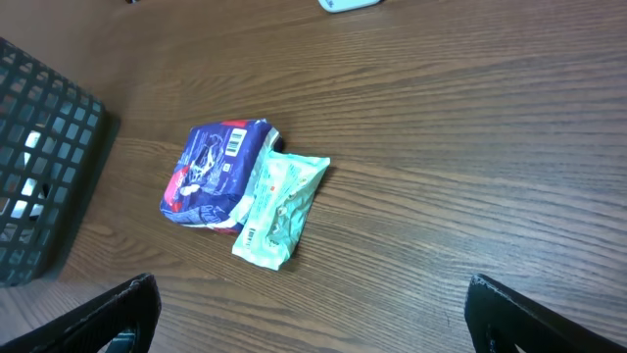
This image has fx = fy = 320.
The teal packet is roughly 5.8 cm across.
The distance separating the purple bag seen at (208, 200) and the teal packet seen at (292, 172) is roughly 9.6 cm.
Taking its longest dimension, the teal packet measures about 12.1 cm.
